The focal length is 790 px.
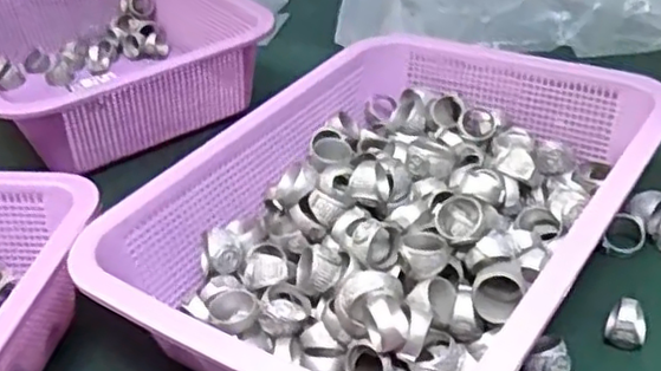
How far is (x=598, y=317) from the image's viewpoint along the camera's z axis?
0.42 m

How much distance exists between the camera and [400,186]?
1.408ft

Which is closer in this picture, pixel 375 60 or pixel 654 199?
pixel 654 199

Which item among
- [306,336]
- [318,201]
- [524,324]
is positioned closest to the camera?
[524,324]

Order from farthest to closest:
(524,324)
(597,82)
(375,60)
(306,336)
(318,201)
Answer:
(375,60) > (597,82) > (318,201) > (306,336) > (524,324)

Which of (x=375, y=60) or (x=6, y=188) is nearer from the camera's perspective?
(x=6, y=188)

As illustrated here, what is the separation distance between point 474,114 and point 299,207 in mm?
145

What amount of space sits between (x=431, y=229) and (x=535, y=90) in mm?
162

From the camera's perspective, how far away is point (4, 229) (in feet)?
1.50

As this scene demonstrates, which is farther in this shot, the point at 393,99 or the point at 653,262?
the point at 393,99

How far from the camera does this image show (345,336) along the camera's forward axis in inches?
15.12

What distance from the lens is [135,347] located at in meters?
0.42

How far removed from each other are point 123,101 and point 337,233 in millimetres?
229

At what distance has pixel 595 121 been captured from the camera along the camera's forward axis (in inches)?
19.24

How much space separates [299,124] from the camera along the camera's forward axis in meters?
0.50

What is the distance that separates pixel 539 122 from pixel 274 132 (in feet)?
0.56

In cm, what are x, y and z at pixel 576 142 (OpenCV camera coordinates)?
(15.5, -2.7, 49.1)

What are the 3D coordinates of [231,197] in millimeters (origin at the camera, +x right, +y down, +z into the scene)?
(-58, 7, 461)

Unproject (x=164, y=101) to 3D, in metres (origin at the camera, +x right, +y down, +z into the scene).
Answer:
(-0.125, -0.064, 0.595)

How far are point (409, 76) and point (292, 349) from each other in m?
0.24

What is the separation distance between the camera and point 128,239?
1.327 ft

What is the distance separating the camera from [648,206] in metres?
0.46
